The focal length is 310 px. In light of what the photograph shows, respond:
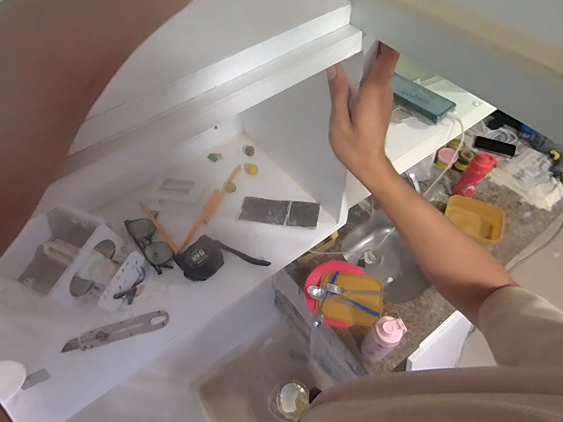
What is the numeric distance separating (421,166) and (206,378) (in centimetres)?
157.7

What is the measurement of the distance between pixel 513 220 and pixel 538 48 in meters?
1.419

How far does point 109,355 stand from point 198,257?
1.017m

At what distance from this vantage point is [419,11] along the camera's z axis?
23.0 centimetres

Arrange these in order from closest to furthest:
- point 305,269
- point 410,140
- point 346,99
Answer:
point 346,99
point 410,140
point 305,269

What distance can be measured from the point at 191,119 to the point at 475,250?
382 millimetres

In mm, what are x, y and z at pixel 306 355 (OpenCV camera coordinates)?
(170, 966, 2060)

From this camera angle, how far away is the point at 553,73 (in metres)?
0.178

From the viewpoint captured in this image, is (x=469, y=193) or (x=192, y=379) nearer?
(x=469, y=193)

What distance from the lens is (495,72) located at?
0.204 meters

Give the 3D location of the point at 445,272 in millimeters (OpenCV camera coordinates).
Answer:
(220, 83, 416)

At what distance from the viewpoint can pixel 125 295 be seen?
1.679ft

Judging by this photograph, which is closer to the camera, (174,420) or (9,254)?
(9,254)

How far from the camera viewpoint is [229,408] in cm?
173.3

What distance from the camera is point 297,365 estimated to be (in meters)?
1.828

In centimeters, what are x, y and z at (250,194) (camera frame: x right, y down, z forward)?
(-6.2, -3.5, 62.8)

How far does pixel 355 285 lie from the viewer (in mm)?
1044

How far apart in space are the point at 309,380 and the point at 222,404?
1.678 ft

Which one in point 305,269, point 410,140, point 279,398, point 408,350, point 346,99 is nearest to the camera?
point 346,99

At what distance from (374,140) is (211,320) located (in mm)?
1725

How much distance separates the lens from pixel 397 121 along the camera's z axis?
64.5 cm

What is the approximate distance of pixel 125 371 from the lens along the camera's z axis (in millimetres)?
1274

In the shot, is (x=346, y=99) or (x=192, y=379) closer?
(x=346, y=99)
